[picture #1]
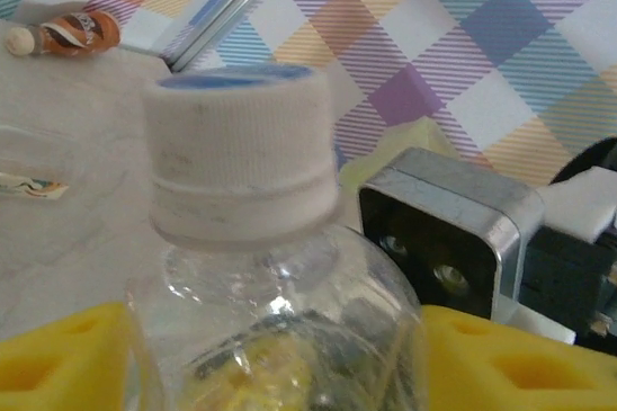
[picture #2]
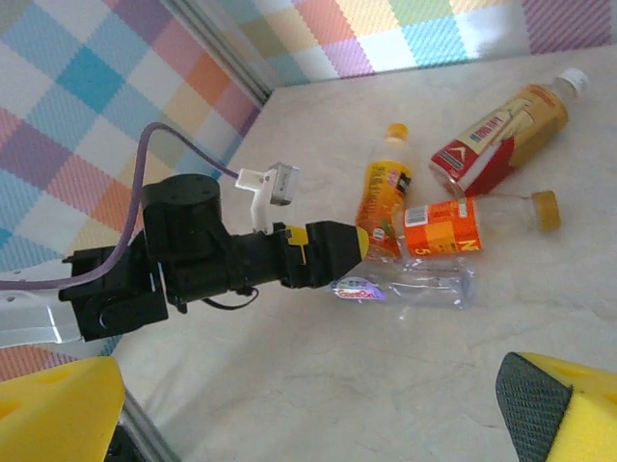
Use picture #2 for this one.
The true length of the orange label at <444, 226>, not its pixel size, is 3.1 inches.
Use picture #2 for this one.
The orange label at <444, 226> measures 2.2 inches across.
